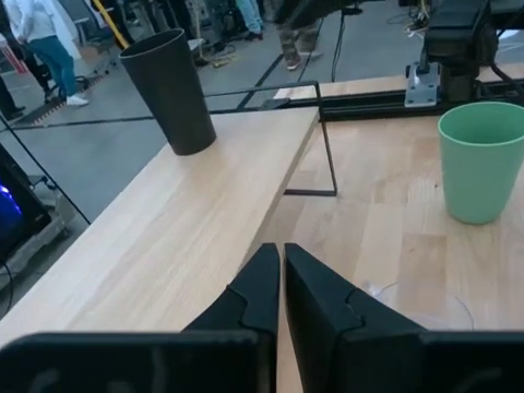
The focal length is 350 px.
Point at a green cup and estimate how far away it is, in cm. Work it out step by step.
Pixel: (487, 129)
Edges: (487, 102), (493, 219)
Span in pixels = √((493 - 487)² + (219 - 102)²) = 117 px
Actual span ≈ 13.4 cm
Depth = focal length · actual span / span in pixels = 350 · 13.4 / 117 = 40.1 cm
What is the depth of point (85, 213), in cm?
229.7
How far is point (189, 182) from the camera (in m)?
0.389
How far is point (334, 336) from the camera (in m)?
0.061
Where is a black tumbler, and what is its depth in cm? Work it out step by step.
Pixel: (156, 59)
Edges: (149, 37), (188, 154)
Span in pixels = √((188 - 149)² + (154 - 37)²) = 123 px
Actual span ≈ 14.0 cm
Depth = focal length · actual span / span in pixels = 350 · 14.0 / 123 = 39.8 cm
